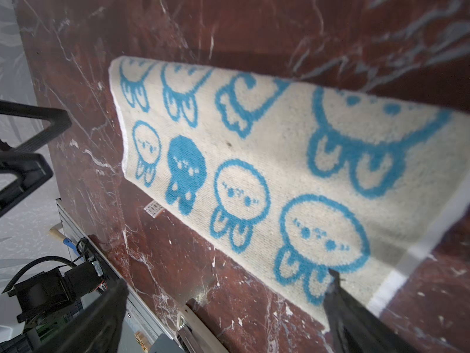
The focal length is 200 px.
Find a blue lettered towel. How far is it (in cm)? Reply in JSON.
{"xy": [315, 178], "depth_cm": 11.0}
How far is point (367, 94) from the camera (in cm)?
10.0
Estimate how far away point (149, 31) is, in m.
0.19
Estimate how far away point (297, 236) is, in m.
0.13
